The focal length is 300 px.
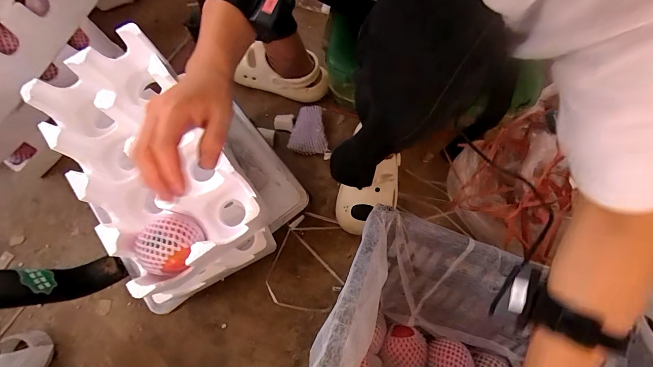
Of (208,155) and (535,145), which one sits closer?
(208,155)

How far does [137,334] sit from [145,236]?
1.161ft

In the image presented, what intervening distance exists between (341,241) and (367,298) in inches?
12.73

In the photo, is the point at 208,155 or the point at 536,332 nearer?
the point at 208,155

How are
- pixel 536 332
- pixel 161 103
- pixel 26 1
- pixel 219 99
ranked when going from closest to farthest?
pixel 161 103, pixel 219 99, pixel 536 332, pixel 26 1

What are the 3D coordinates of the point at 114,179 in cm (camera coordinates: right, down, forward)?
(-31.5, -0.6, 45.1)

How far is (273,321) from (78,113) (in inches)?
19.35

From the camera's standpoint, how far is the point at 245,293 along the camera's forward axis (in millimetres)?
614

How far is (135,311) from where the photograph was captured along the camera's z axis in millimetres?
610

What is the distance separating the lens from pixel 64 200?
681 mm

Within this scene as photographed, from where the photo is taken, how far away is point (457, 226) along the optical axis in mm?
622

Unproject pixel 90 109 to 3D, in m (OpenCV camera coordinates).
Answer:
(-0.370, -0.116, 0.476)

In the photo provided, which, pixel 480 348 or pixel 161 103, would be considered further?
pixel 480 348

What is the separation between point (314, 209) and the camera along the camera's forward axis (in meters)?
0.660

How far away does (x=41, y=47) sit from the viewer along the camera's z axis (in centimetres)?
53.8

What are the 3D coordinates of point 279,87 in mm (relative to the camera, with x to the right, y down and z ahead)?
(-107, -218, 685)

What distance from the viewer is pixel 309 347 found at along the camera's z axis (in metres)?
0.587

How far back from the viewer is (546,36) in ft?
0.668

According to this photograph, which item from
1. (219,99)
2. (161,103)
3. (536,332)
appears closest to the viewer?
(161,103)

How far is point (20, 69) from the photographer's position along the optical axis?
51.6 cm

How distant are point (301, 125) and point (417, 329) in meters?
0.466

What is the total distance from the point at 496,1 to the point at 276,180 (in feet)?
1.449

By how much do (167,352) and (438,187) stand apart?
0.644 metres
